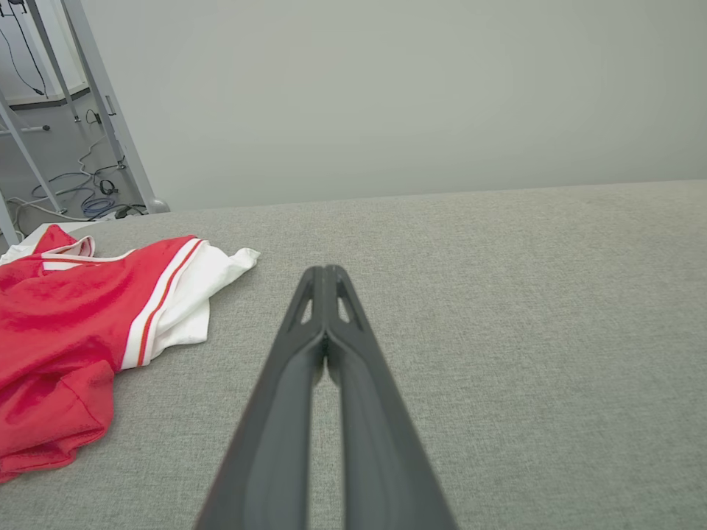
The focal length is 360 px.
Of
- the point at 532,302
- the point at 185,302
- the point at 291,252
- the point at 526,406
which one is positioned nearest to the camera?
the point at 526,406

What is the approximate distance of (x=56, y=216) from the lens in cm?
112.6

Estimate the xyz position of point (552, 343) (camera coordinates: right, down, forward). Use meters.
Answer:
(0.141, 0.056, 0.273)

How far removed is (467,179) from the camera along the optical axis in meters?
0.682

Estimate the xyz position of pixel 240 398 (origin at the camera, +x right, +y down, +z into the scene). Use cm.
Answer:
(-7.6, 9.0, 23.6)

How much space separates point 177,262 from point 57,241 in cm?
17.3

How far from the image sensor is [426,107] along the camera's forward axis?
0.597m

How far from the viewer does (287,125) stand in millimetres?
610

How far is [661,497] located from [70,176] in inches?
74.79

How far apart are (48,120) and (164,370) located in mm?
2602

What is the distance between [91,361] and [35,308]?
0.297 ft

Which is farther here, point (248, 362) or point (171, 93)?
point (171, 93)

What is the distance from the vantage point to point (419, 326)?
283mm

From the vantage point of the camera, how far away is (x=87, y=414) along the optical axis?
0.652ft

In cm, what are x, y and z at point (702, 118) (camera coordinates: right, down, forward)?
(56.8, -24.0, 61.3)

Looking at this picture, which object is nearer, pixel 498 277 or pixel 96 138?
pixel 498 277

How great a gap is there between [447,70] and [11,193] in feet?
5.467

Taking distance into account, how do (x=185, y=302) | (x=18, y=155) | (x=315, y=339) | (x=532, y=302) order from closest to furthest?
(x=315, y=339), (x=185, y=302), (x=532, y=302), (x=18, y=155)

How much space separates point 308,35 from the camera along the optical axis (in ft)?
1.708

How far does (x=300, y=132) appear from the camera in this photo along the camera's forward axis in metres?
0.620

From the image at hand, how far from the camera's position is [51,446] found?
195 millimetres

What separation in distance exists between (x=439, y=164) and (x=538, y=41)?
8.88 inches

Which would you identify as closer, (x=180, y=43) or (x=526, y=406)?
(x=526, y=406)
